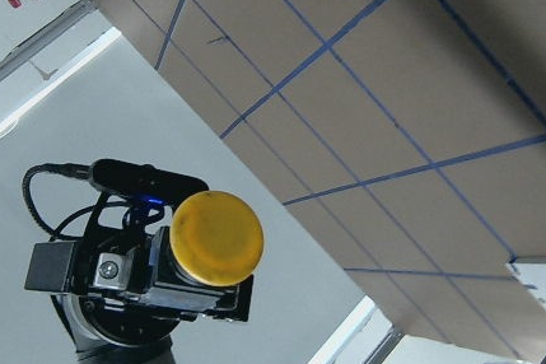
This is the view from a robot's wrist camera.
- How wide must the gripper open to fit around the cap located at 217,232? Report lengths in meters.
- 0.047 m
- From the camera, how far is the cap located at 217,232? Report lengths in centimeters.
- 30.2 cm
